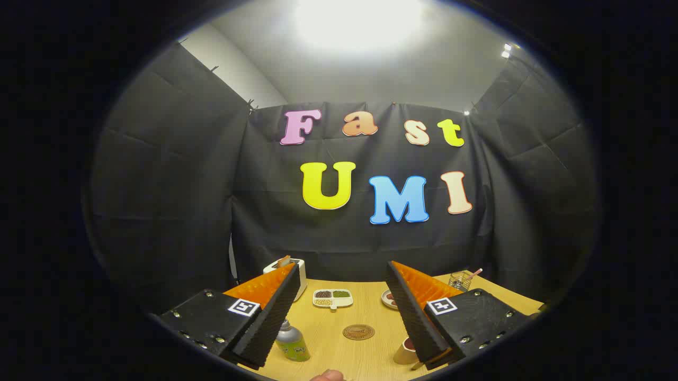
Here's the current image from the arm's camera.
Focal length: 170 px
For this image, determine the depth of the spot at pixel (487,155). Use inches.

35.0 inches

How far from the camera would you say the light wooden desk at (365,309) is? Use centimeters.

49.8 centimeters

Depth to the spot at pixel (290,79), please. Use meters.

1.724 meters

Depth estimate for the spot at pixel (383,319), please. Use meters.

0.418 meters

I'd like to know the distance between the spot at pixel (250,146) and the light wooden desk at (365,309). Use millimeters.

1206 millimeters

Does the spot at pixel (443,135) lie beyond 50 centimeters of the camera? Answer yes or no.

yes

